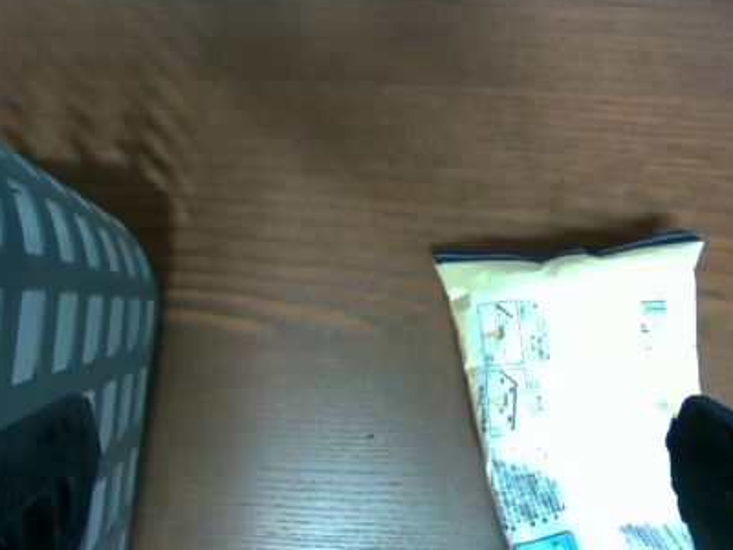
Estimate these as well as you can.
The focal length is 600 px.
> does the packet @ (576, 321) fall within 400 mm of gripper tips
Yes
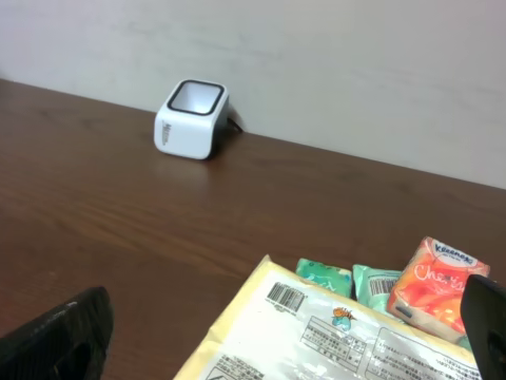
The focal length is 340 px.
> does the orange packet @ (425, 297) fall within 90 mm of gripper tips
No
